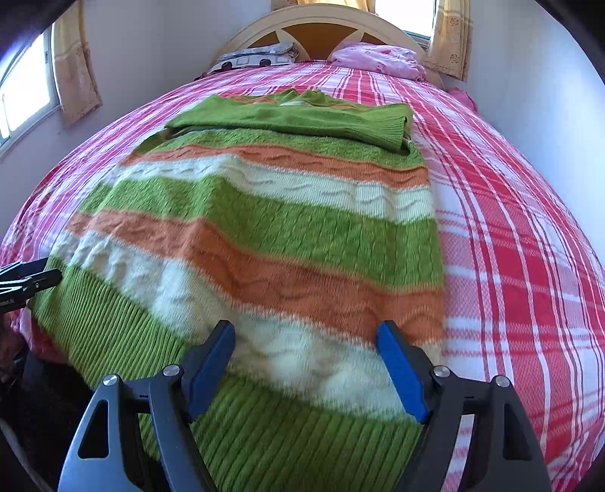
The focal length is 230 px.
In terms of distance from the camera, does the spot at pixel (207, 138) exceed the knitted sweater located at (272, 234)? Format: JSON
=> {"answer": true}
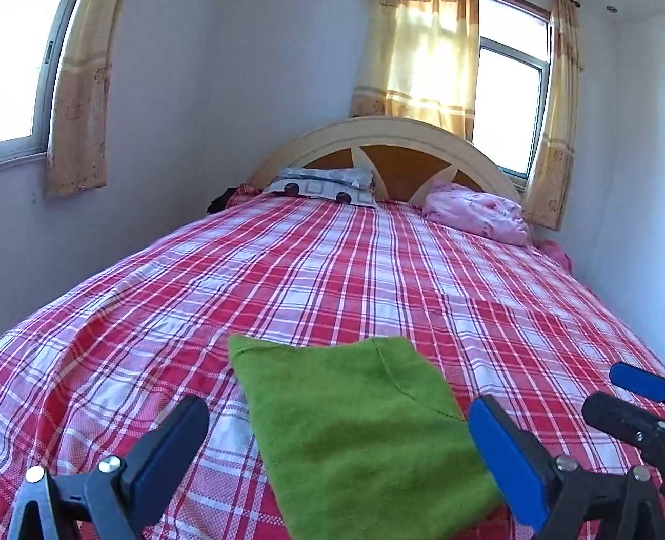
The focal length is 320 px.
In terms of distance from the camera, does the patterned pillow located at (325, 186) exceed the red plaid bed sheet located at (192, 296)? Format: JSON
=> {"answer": true}
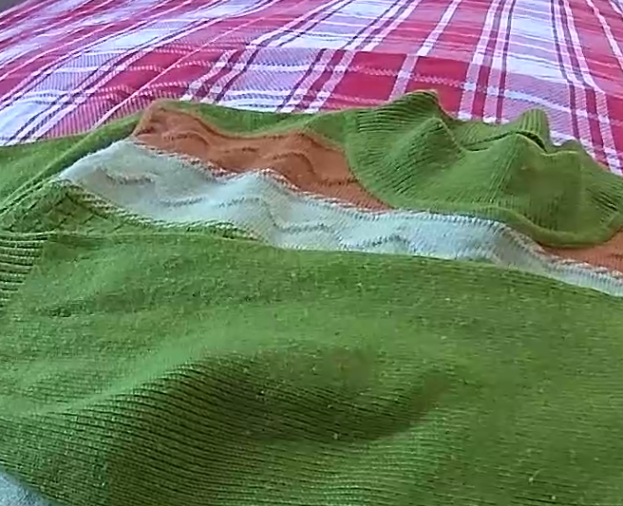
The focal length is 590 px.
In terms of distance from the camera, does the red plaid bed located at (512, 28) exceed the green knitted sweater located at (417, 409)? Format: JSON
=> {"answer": true}
